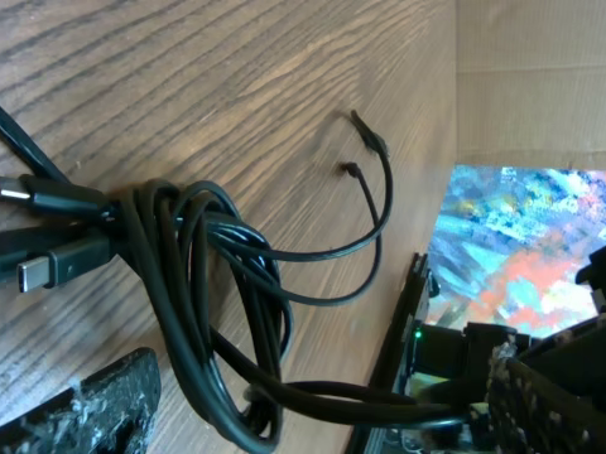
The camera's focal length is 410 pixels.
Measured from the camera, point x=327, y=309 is 341 millimetres away.
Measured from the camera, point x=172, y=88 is 173 millimetres away.
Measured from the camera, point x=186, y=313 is 125 millimetres away.
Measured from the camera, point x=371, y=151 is 401 millimetres away.
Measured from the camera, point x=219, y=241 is 177 millimetres away.
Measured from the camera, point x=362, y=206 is 393 millimetres away.
